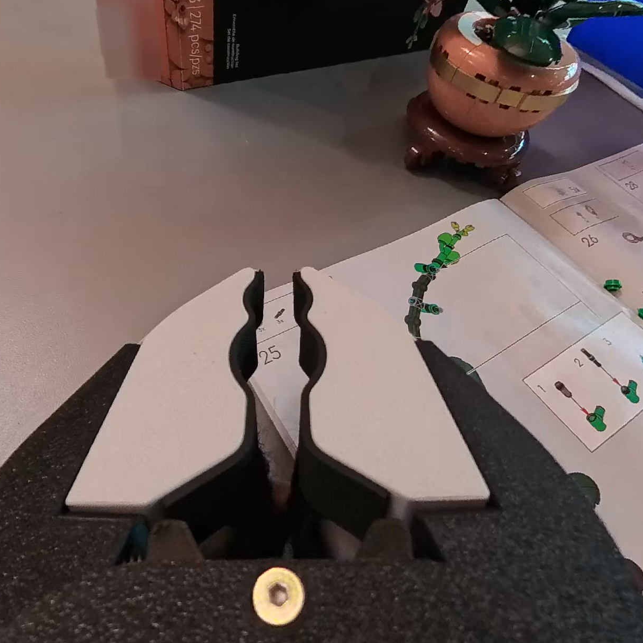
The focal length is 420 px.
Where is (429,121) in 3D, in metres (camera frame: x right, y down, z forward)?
(0.065, -0.124, 0.263)

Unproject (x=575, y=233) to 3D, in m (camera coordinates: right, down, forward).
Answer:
(0.148, -0.054, 0.266)

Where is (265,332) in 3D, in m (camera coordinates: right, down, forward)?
(-0.026, 0.004, 0.188)

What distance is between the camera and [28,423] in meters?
0.146

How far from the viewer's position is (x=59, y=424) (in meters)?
0.073

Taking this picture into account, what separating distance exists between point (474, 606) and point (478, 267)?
0.206 m

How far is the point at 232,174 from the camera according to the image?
24.0cm

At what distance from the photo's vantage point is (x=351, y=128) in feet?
0.950

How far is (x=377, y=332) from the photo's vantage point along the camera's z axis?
9.9 centimetres

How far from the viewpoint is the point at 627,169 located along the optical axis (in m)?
0.327

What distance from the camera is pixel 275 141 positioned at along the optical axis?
26.5 cm

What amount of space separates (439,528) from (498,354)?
15.9 centimetres

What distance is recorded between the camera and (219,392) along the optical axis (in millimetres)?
82

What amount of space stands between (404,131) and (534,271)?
134 millimetres

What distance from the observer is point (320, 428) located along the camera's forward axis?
0.251 ft
